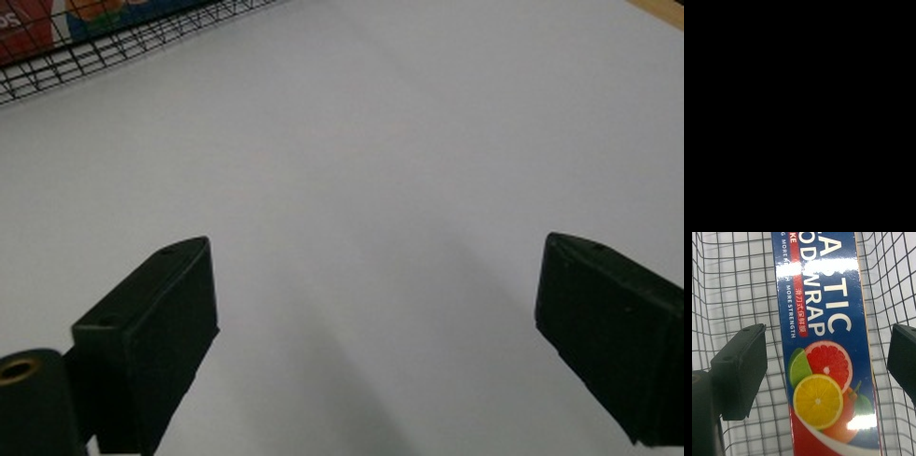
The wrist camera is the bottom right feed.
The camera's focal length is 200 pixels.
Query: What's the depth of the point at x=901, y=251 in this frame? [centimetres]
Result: Roughly 17.8cm from the viewpoint.
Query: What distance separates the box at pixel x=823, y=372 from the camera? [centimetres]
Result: The depth is 11.7cm.
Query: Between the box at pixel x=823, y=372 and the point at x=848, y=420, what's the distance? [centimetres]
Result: Roughly 3.1cm.
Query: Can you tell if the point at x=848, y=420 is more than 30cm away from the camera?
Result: Nope
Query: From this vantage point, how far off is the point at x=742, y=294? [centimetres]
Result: 17.7cm, roughly.
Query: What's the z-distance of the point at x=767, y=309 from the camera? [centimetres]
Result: Maybe 17.6cm.
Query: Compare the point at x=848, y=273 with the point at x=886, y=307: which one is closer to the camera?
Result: Should be the point at x=848, y=273.
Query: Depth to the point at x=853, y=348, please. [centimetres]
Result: The camera is 11.8cm from the point at x=853, y=348.
